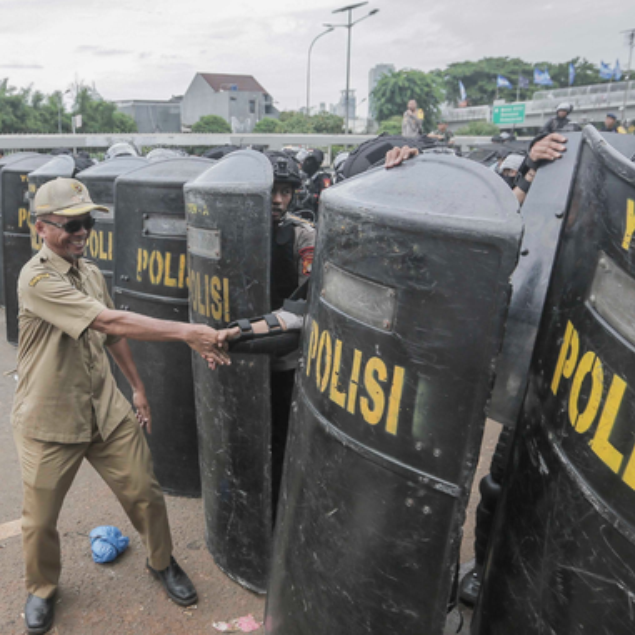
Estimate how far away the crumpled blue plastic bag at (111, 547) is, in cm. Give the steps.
Edge pixels: (90, 544), (129, 544)
True size ~ 20.8 cm
Apparent size = 129 - 90 = 39 px
Focal length ~ 580 px
Depth = focal length * true size / apparent size = 580 * 20.8 / 39 = 309.3 cm
